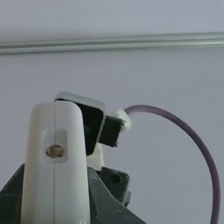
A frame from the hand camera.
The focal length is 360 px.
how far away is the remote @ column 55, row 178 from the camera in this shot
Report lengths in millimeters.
96

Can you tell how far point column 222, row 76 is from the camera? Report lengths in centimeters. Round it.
110

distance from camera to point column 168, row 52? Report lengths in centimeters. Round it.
110

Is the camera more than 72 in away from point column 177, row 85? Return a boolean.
false

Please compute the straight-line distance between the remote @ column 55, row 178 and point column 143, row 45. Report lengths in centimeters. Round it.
101

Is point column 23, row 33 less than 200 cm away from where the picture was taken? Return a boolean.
true

